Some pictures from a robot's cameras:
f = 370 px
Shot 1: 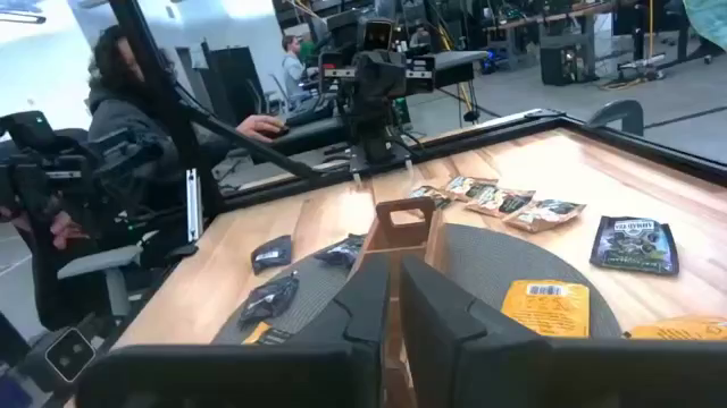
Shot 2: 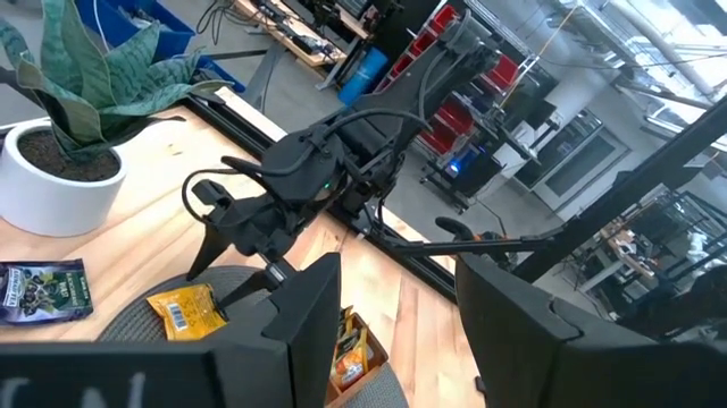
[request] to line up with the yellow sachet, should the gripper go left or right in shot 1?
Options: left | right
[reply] right
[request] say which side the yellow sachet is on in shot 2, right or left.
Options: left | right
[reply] left
